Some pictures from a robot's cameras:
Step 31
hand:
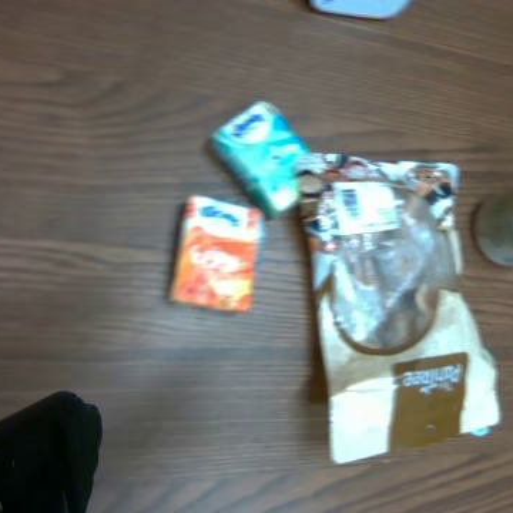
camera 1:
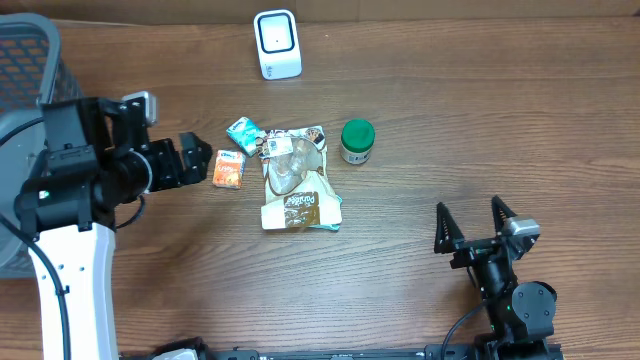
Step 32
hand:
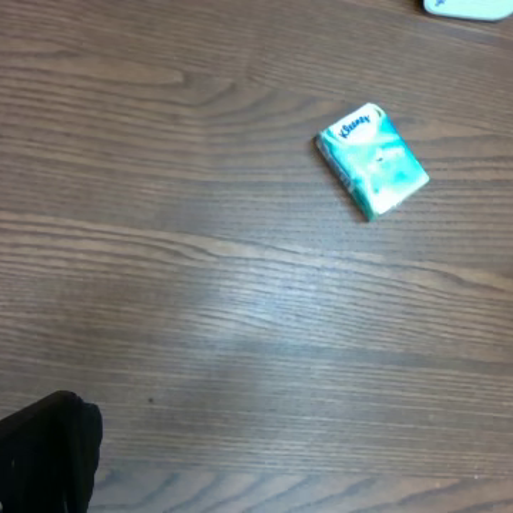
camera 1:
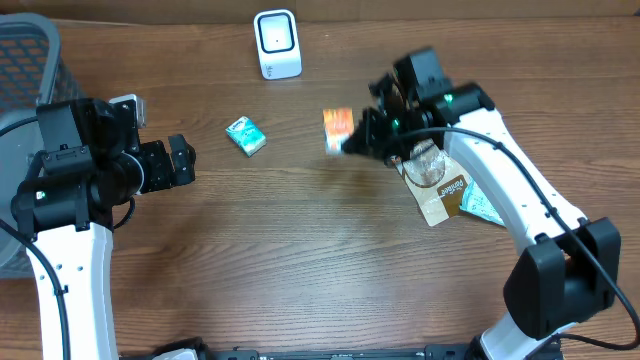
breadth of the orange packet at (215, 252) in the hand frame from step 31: 5.4 cm
